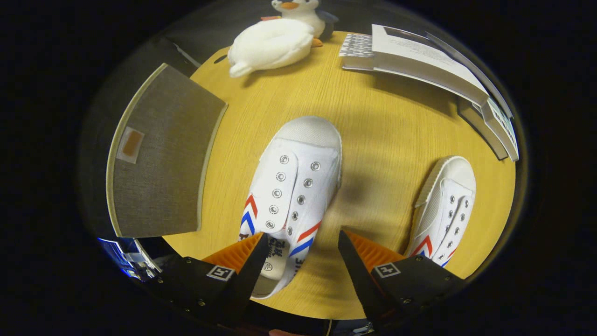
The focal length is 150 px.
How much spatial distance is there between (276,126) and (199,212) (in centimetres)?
22.8

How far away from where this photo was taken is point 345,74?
0.651 feet

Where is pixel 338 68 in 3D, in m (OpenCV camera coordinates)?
(0.063, -0.211, 0.203)

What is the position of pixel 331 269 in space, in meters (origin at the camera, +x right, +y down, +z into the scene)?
(0.040, 0.159, 0.162)

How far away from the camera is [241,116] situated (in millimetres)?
230

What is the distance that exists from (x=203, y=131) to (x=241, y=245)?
21.7cm

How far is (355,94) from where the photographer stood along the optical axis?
0.623 ft

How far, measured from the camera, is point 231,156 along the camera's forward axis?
0.731 feet

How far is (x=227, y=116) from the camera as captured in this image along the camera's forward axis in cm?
23.9

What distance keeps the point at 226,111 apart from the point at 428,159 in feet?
1.145

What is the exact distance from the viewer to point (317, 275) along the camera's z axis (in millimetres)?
164

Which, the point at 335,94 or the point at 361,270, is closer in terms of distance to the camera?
the point at 361,270

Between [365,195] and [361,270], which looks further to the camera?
[365,195]

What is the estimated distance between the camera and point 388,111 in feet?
0.572

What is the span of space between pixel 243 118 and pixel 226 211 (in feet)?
0.587

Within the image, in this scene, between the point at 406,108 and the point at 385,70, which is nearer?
the point at 385,70

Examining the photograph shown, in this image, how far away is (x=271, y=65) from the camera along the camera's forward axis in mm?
195
